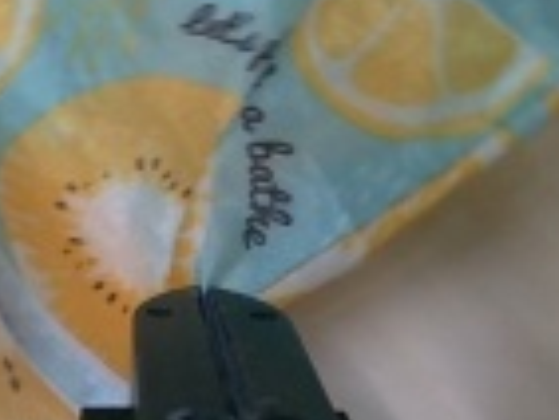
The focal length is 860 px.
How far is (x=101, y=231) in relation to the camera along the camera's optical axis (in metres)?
0.126

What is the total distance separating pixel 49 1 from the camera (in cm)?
15.0

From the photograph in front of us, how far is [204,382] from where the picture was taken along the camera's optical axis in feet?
0.269

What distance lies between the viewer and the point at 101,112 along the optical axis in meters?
0.137

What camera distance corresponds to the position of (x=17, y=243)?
128 millimetres

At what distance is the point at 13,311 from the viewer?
119 millimetres

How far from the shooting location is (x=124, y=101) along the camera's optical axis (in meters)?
0.138

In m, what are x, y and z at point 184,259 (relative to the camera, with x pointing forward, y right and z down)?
(0.121, -0.014, 0.007)

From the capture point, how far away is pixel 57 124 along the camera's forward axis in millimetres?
137

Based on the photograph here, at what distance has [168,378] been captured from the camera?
8.2cm

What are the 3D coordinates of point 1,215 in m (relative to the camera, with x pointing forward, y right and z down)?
(0.130, -0.043, 0.001)
